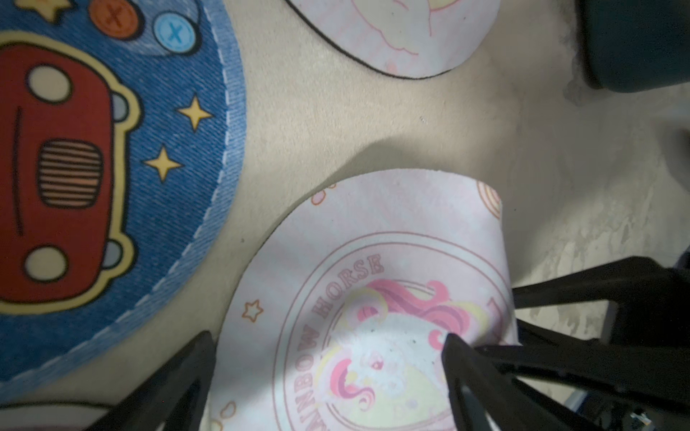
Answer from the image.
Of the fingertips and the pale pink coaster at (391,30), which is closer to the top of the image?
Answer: The pale pink coaster at (391,30).
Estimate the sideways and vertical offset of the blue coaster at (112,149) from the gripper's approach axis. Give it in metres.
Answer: 0.073 m to the left; 0.069 m up.
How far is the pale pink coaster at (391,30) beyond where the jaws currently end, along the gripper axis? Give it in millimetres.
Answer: 84 mm.
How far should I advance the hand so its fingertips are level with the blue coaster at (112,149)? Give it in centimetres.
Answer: 1.7 cm.
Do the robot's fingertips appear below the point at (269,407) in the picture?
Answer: No.
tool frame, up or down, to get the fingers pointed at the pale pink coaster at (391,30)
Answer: Up.
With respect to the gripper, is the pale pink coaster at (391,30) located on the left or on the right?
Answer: Right.
